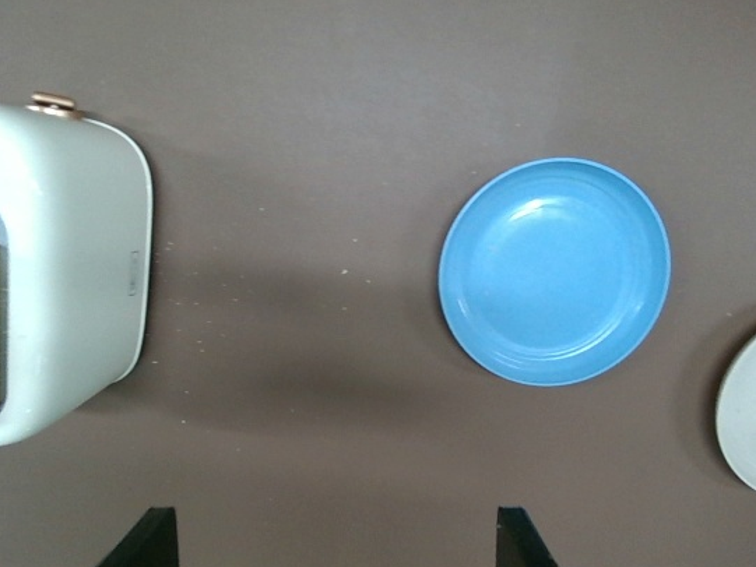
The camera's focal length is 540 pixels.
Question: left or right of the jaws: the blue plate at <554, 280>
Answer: right

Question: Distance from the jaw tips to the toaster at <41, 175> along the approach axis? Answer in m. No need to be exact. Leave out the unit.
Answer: 0.17

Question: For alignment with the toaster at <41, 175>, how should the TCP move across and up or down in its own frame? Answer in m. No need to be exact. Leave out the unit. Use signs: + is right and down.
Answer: [-0.19, -0.13]

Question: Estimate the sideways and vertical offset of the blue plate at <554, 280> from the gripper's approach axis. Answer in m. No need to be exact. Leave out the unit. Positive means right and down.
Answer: [0.17, -0.06]

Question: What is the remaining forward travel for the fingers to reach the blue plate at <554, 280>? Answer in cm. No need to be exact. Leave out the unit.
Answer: 33

